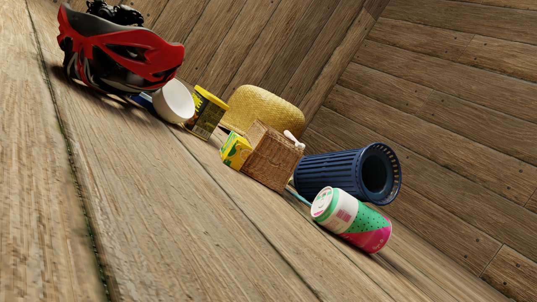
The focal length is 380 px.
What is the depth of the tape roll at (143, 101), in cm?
90.4
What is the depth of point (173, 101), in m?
0.850
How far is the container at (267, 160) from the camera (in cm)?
93.6
